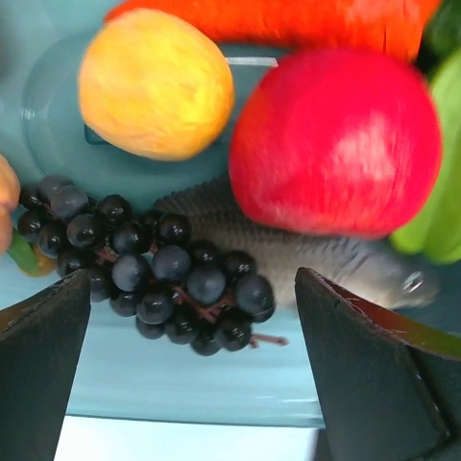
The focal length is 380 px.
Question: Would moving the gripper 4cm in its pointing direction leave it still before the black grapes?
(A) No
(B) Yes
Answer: (A)

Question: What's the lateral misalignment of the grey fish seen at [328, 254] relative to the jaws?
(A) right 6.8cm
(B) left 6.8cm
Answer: (A)

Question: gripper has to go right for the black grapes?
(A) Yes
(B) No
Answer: (B)

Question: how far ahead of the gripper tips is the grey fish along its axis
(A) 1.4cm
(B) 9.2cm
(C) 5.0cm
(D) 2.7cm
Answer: (D)

